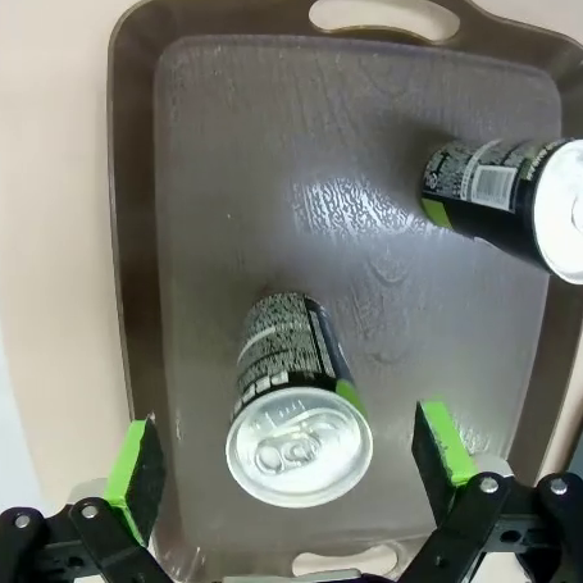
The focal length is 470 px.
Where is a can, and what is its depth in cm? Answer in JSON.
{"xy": [300, 441], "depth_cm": 15.6}
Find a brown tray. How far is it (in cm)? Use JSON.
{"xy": [272, 137], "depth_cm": 24.1}
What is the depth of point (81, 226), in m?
0.250
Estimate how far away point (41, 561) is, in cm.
8.5
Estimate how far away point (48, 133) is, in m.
0.235
